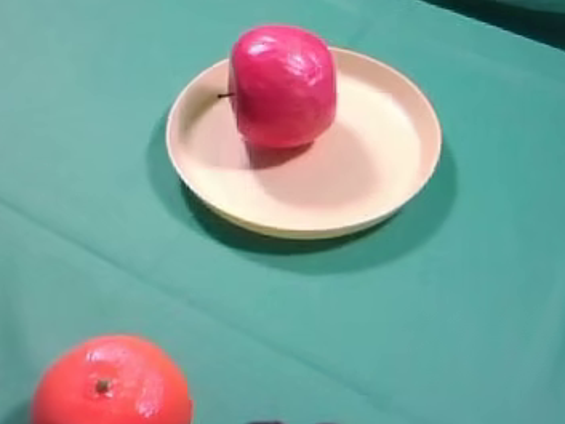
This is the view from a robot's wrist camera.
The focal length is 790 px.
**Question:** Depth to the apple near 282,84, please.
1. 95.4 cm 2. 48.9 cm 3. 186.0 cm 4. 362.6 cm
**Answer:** 2. 48.9 cm

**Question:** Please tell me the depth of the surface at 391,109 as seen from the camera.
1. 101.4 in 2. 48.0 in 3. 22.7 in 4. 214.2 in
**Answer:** 3. 22.7 in

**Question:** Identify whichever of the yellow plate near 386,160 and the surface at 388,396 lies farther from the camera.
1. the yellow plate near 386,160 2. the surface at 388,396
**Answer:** 1. the yellow plate near 386,160

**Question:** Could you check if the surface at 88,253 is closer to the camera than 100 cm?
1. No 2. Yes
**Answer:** 2. Yes

